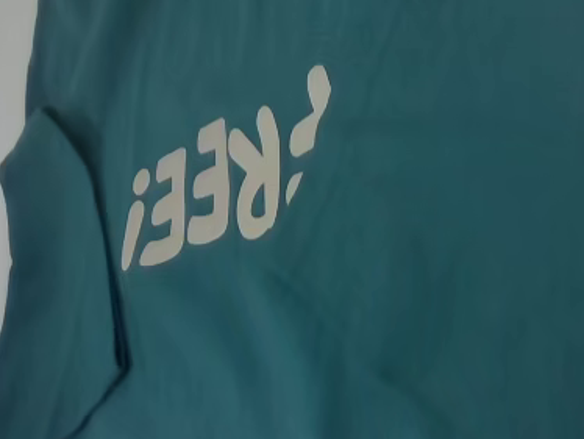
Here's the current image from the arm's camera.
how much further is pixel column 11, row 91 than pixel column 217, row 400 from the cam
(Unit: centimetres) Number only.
32.8
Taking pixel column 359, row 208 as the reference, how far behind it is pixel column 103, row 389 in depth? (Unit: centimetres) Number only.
13.9
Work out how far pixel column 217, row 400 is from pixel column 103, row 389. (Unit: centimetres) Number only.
10.6
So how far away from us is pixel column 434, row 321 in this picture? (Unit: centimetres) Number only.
27.9
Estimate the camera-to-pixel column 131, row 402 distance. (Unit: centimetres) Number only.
43.7
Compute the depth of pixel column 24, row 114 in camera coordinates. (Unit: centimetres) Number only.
66.2
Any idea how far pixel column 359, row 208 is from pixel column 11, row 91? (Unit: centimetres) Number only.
45.3
